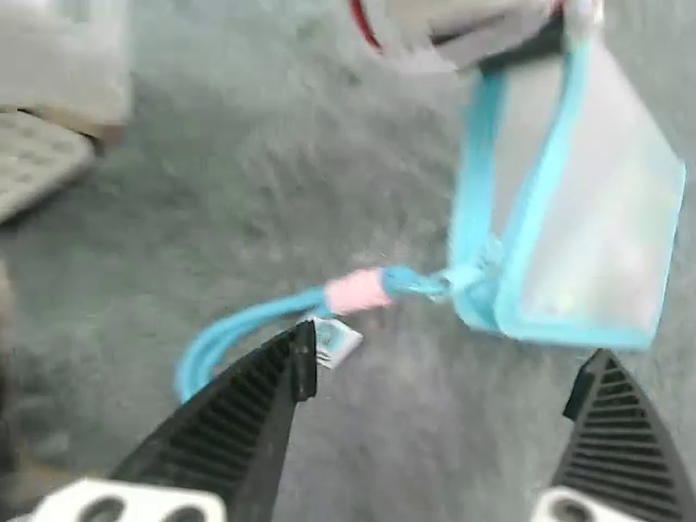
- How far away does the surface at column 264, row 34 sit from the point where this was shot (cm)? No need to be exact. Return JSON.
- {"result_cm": 25}
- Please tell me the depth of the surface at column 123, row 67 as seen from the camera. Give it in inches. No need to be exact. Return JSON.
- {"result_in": 9}
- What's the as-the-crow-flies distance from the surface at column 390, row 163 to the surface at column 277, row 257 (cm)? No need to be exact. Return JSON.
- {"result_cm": 8}
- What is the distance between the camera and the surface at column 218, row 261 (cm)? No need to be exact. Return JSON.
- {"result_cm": 23}
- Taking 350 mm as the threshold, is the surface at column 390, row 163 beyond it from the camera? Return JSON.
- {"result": false}
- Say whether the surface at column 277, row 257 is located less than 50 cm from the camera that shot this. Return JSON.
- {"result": true}
